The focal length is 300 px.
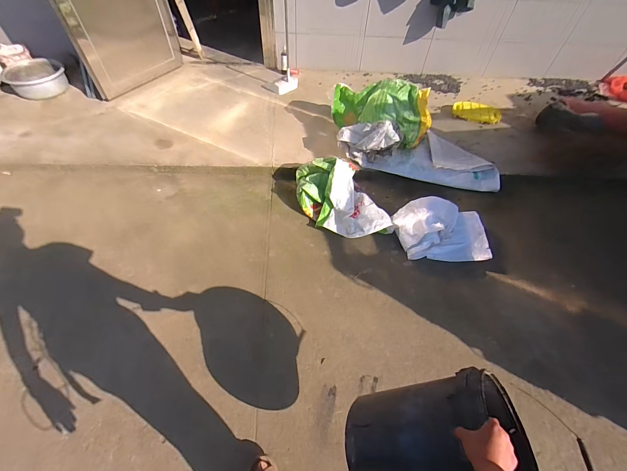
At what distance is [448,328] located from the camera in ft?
4.72

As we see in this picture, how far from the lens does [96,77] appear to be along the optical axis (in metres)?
2.12

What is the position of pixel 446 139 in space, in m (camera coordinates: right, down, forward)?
(0.939, -0.673, 2.096)

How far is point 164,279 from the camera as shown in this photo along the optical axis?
1.49 meters

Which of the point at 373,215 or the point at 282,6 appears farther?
the point at 282,6

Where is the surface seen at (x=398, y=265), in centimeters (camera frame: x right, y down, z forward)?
(45.4, 15.8, 159.7)

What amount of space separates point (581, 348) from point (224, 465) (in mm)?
1602

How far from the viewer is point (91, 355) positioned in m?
1.27

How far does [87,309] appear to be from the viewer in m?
1.38

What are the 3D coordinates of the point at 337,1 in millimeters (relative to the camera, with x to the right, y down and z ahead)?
(184, -1784, 2276)

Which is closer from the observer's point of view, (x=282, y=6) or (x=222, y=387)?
(x=222, y=387)

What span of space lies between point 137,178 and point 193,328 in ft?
3.51

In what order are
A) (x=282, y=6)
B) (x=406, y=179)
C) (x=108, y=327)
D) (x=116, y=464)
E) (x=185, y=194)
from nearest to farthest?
(x=116, y=464) < (x=108, y=327) < (x=185, y=194) < (x=406, y=179) < (x=282, y=6)

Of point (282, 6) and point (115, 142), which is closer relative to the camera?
point (115, 142)

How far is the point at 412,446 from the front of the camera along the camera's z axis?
66.3 centimetres

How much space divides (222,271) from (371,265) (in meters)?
0.78

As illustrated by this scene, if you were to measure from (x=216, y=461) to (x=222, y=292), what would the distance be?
0.67m

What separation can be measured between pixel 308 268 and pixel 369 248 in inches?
14.55

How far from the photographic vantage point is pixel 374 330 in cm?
138.8

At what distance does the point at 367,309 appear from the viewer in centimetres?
145.2

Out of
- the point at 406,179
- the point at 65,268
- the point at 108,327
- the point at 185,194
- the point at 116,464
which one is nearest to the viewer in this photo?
the point at 116,464

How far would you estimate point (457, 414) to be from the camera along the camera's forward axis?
0.62 metres

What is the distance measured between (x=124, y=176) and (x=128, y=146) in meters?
0.25
